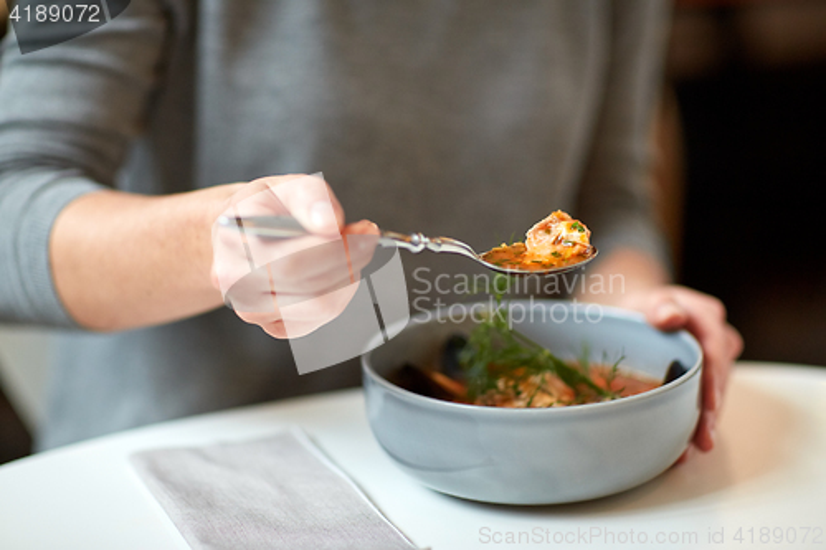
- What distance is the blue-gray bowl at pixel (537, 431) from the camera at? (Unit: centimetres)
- 49.3 cm
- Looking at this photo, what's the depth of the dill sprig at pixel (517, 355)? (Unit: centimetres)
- 60.0 cm
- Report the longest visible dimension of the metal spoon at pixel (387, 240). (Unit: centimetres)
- 16.2 cm
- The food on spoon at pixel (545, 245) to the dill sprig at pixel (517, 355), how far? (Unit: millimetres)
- 92 mm
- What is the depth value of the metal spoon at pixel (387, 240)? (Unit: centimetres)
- 48.8 cm
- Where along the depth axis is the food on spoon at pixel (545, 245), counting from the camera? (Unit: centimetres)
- 53.1 cm
